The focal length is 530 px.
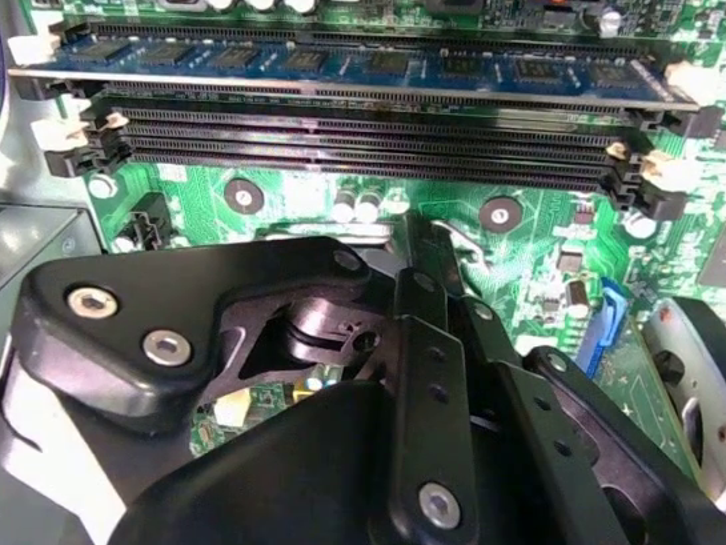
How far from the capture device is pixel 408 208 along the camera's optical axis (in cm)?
15.5

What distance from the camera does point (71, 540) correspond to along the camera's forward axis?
7.22 inches

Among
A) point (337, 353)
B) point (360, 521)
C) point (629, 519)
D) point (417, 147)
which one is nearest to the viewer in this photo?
point (360, 521)

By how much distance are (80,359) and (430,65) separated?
8.5 centimetres

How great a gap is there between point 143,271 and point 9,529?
126 mm

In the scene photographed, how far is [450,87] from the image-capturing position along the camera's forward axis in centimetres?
9.9

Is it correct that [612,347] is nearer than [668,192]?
No

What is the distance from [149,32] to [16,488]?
0.440 feet

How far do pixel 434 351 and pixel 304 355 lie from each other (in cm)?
3.2

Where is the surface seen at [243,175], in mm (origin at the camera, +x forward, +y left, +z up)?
(155, 35, 28)

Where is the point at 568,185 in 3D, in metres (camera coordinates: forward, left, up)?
(0.136, -0.054, 0.023)

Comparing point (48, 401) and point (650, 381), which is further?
point (650, 381)

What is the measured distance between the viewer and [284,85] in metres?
0.103

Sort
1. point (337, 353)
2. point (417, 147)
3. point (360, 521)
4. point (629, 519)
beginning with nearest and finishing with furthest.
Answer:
point (360, 521) < point (629, 519) < point (337, 353) < point (417, 147)

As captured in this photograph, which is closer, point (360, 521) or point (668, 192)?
point (360, 521)

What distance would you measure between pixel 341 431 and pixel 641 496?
0.058 metres

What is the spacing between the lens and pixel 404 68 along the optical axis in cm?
10.7

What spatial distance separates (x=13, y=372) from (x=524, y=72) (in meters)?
0.101

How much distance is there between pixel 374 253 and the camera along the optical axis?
0.509 ft

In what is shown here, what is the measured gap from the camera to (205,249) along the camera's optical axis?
0.307 ft

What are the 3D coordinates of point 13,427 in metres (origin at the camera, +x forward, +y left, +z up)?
(0.075, 0.049, -0.022)

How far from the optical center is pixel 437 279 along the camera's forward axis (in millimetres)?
127

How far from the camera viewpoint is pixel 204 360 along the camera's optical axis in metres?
0.072
